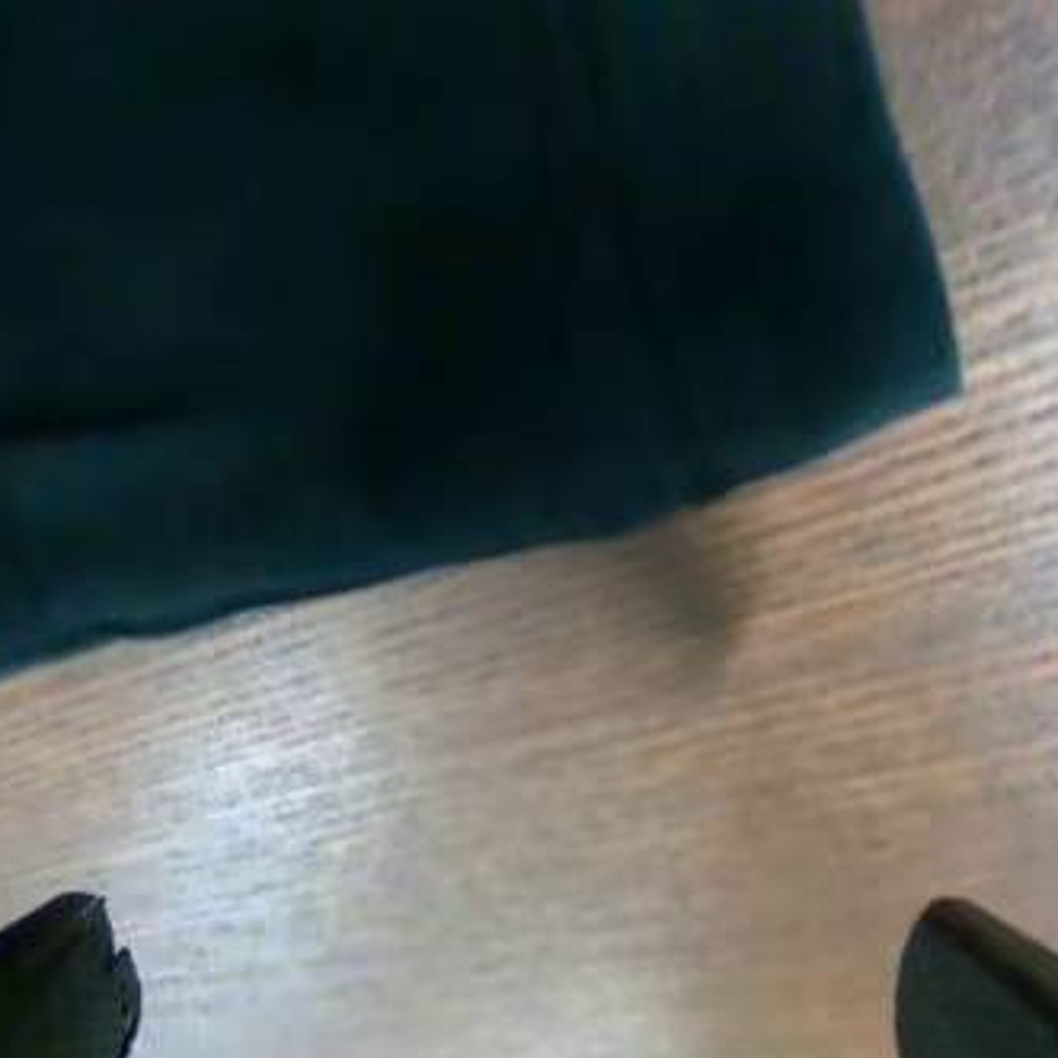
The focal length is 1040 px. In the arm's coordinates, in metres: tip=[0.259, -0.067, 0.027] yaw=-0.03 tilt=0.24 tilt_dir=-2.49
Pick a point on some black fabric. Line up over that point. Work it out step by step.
Black fabric: at (68, 324)
Where the gripper would land: (573, 688)
Offset right in the picture ≈ -0.055 m
Offset up in the picture ≈ 0.043 m
Picture right, in the arm's axes = (cos(yaw), sin(yaw)) = (cos(-0.03), sin(-0.03)) = (1.000, -0.030)
Picture up, in the arm's axes = (-sin(yaw), cos(yaw)) = (0.030, 1.000)
Move = offset right * picture right + offset up * picture up = -0.055 * (1.000, -0.030) + 0.043 * (0.030, 1.000) = (-0.054, 0.045) m
Goal = tip + move = (0.259, -0.067) + (-0.054, 0.045) = (0.205, -0.022) m
Length of the move = sqrt((-0.054)^2 + 0.045^2) = 0.070 m
Lined up before moving (within 0.02 m)? 0.070 >= 0.02, so no
